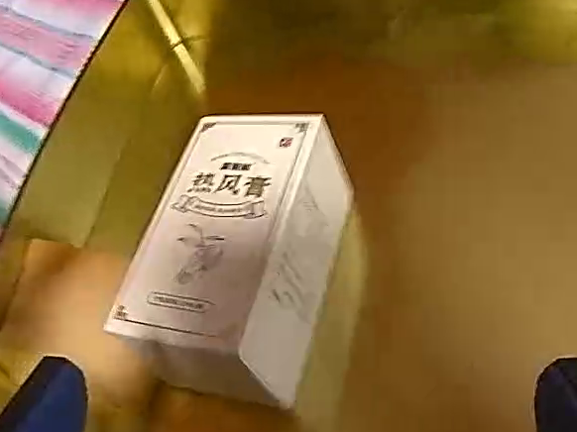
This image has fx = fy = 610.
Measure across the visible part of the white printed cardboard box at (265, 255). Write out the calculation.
Physical size ~ 7.0 cm
Endpoints: (150, 220), (331, 275)
Size in the image = sqrt((331 - 150)**2 + (275 - 220)**2) = 189 px
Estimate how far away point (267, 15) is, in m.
0.334
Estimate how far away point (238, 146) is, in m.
0.224
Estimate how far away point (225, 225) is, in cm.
20.1
